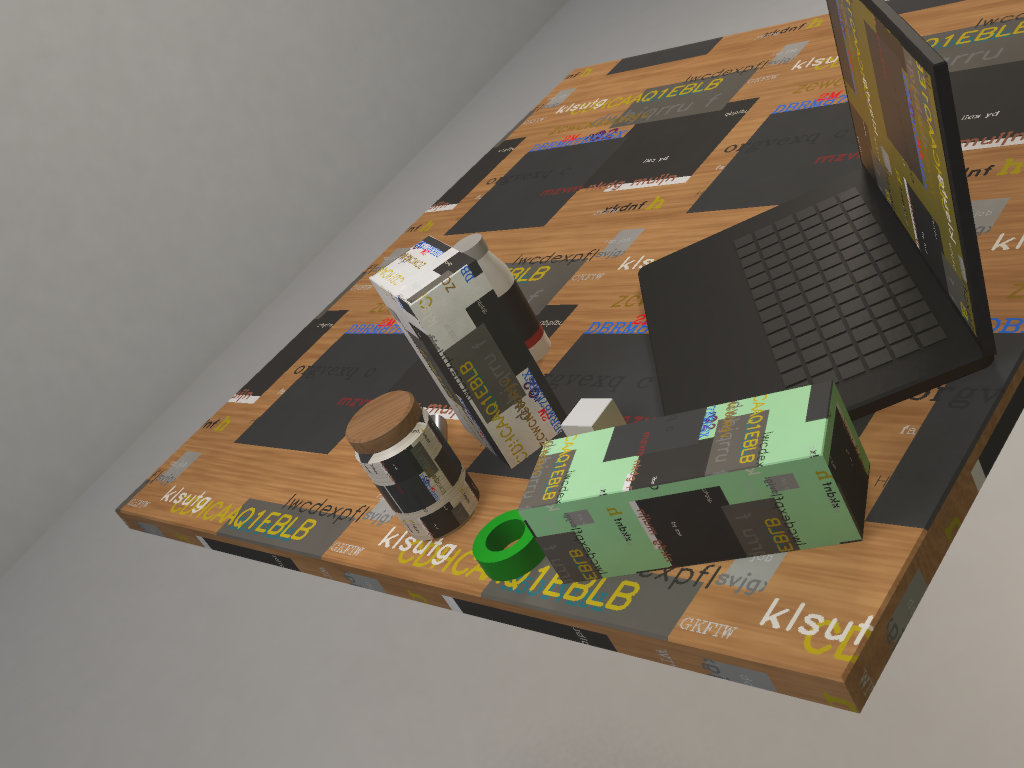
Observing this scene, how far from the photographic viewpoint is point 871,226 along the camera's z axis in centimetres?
97.6

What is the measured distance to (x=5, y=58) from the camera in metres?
3.257

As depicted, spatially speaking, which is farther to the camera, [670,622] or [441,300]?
[441,300]

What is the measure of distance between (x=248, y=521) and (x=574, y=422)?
361 millimetres

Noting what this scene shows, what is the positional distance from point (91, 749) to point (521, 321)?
1.683m

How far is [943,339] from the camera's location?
817 mm

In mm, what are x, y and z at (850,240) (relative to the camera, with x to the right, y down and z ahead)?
(270, -115, 974)

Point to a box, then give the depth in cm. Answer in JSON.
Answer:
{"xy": [471, 348], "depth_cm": 92.4}

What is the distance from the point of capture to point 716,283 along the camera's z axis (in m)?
1.024

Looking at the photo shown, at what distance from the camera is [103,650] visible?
103.16 inches

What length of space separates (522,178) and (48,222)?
7.393 feet

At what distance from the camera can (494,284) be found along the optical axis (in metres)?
1.053

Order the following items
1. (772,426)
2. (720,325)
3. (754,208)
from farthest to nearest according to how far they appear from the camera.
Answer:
1. (754,208)
2. (720,325)
3. (772,426)

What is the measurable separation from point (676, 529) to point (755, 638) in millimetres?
89

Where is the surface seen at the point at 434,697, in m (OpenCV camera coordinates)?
(-0.126, 0.509, 1.980)

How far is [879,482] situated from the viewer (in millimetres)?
755

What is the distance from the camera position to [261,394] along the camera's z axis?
4.378ft
